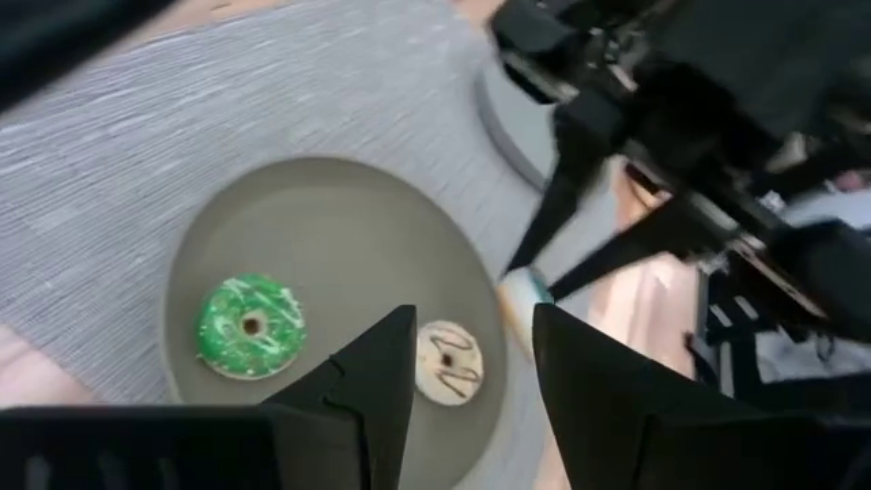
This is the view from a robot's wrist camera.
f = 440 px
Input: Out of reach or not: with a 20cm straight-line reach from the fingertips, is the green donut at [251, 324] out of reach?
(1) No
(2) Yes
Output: (1) No
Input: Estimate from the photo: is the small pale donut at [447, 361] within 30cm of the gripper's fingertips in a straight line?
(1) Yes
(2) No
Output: (1) Yes
